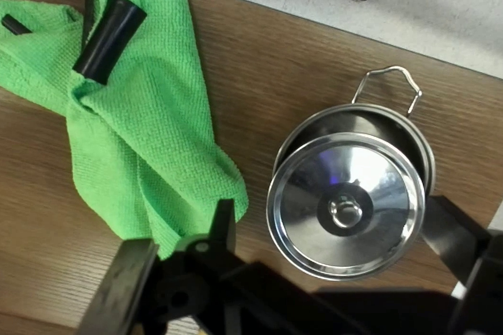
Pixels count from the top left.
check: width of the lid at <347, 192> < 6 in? yes
